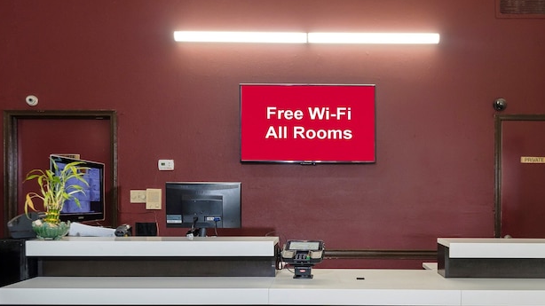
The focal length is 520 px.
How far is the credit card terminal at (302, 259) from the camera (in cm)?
306.1
